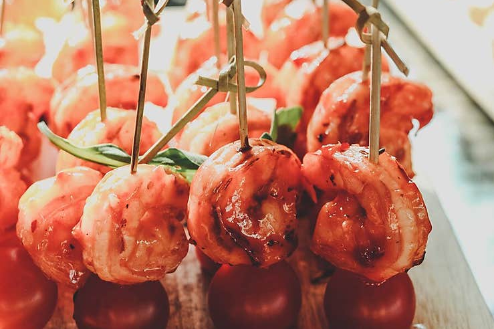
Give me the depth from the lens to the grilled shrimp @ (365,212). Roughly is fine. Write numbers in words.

thirty-nine centimetres

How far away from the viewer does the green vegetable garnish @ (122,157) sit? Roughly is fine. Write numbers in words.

forty-two centimetres

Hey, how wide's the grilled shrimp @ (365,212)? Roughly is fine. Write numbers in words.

three centimetres

